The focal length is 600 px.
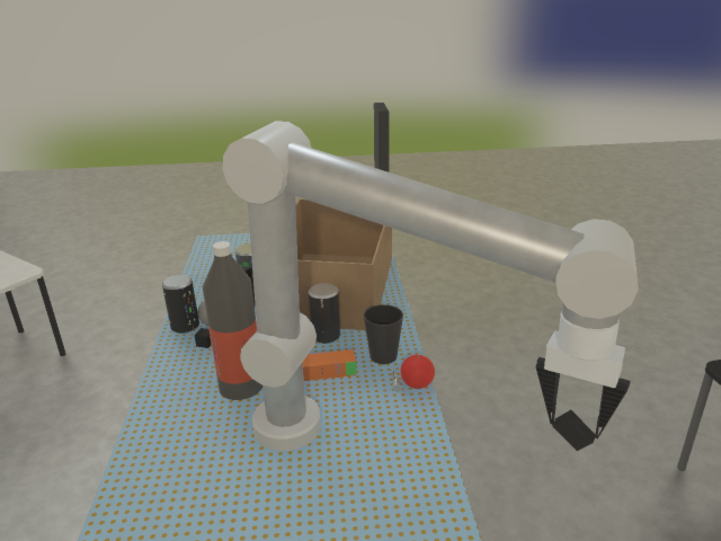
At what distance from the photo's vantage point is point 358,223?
166.0 centimetres

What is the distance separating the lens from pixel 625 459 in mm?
2225

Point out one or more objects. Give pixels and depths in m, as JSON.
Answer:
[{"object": "cup", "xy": [383, 335], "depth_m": 1.206}, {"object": "bottle", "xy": [230, 322], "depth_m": 1.077}, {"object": "block", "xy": [573, 431], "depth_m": 0.864}, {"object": "can", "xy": [325, 312], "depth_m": 1.282}]

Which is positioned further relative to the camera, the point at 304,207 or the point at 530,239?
the point at 304,207

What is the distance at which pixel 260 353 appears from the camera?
954 mm

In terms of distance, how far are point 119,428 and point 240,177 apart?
196.4 centimetres

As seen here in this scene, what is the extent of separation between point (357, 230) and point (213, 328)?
670 mm

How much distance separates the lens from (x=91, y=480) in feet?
7.176

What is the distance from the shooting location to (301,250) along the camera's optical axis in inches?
66.79

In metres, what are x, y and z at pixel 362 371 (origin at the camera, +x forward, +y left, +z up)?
(1.231, -0.003, -0.208)

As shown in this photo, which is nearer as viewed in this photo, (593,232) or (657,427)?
(593,232)

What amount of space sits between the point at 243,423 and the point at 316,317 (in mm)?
290

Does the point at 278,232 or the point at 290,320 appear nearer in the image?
the point at 278,232

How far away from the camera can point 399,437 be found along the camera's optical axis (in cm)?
105.6

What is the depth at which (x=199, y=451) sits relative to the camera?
3.401 ft

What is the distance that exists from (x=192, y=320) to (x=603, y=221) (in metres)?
0.935

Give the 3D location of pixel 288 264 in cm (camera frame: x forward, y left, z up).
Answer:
(90.1, 10.8, 0.9)

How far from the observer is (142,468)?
100.4cm
